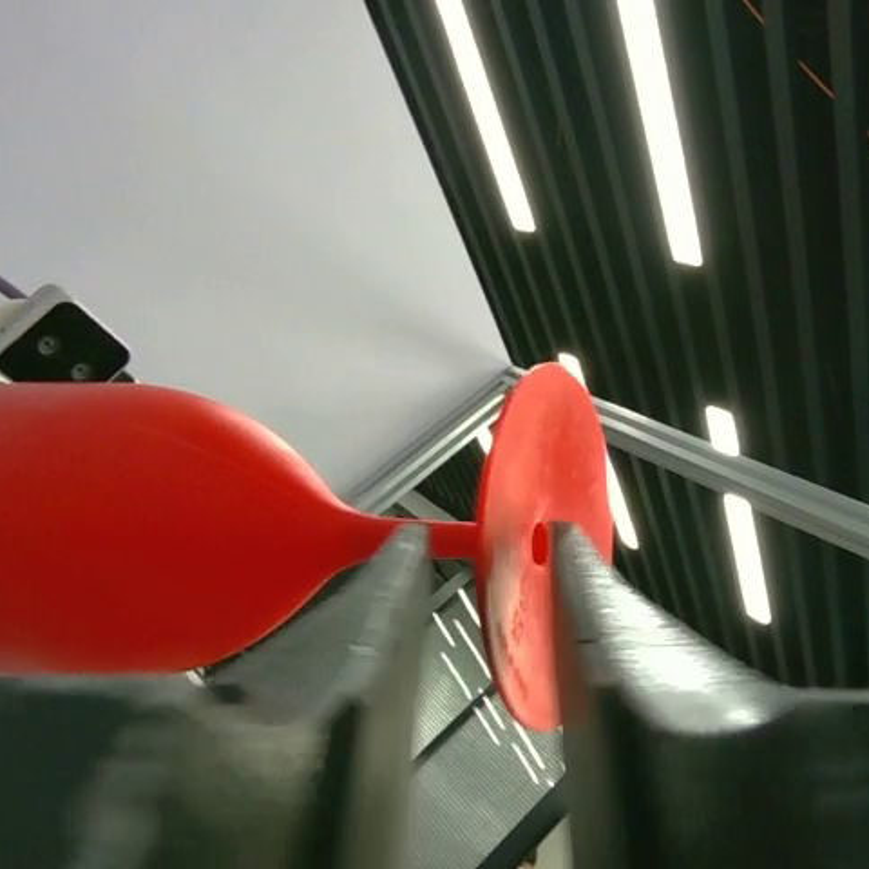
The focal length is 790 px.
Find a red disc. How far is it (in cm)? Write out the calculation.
Position in the image: (545, 462)
Edges: (539, 728), (550, 364)
Size in pixels = √((550 − 539)² + (728 − 364)²) = 364 px
Physical size ≈ 6.5 cm
Distance = focal length × physical size / size in pixels = 790 × 6.5 / 364 = 14.1 cm
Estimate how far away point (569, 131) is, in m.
2.285
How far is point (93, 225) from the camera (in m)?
0.654
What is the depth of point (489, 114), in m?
2.479
